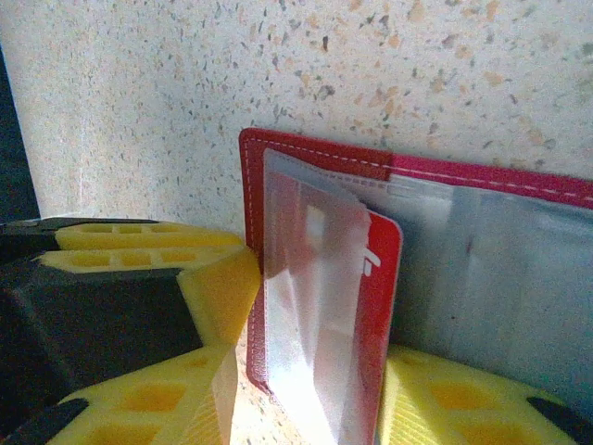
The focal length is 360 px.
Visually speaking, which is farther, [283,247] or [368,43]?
[283,247]

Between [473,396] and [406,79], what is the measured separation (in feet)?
0.219

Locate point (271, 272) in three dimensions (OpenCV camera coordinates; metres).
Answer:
(-0.009, 0.015, 0.122)

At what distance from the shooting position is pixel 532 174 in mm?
65

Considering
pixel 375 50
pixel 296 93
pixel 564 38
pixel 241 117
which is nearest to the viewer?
pixel 564 38

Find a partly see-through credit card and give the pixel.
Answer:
(320, 307)

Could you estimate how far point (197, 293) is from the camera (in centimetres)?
9.6

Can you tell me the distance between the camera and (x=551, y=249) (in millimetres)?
66

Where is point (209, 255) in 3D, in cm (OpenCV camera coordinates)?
(-2.7, 0.9, 11.1)

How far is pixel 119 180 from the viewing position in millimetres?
233

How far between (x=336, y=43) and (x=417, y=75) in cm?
2.5

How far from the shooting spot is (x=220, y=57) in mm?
127

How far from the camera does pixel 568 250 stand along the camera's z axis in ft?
0.210

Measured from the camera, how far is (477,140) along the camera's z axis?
0.072 m

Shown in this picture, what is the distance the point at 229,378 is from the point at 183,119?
0.112m

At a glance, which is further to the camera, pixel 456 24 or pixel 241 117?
pixel 241 117

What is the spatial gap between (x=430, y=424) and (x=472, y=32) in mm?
70

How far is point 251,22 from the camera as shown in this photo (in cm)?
11.2
